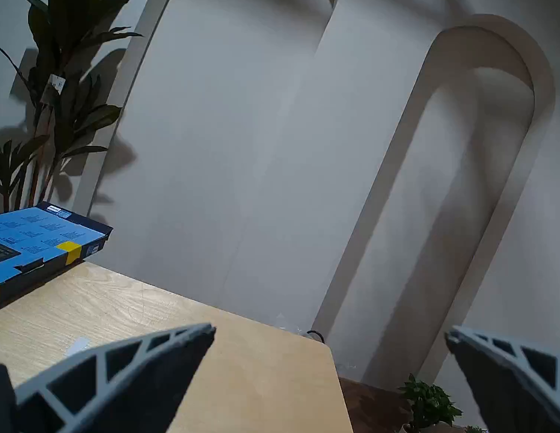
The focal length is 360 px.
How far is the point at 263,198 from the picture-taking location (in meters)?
1.75

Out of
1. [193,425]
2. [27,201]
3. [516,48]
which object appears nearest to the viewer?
[193,425]

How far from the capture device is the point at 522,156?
6.110 ft

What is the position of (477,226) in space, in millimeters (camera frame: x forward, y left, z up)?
(1984, -1156, -57)

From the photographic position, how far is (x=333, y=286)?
6.611ft

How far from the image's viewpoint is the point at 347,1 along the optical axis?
162.1 cm

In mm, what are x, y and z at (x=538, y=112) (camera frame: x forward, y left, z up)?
(1822, -1463, 609)

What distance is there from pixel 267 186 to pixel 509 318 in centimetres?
155.3

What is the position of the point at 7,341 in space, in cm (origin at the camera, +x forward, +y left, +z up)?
(38.1, 30.6, -13.7)

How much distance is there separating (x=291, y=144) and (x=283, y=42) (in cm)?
56.6

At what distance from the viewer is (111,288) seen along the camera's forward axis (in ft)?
1.94

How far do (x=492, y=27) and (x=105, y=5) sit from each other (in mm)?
1879

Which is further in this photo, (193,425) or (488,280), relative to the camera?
(488,280)

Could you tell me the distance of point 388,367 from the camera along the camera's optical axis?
2.10m

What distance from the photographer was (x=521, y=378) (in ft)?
0.24

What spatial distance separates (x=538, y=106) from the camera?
6.026 feet

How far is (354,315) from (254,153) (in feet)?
3.51

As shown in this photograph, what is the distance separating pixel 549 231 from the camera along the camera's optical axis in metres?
1.79

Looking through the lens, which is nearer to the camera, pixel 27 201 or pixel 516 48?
pixel 27 201

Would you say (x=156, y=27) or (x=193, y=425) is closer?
(x=193, y=425)

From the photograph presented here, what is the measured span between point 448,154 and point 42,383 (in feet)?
7.01

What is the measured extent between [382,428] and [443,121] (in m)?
1.73

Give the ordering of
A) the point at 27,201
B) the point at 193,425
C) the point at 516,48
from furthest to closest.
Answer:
the point at 516,48 > the point at 27,201 > the point at 193,425
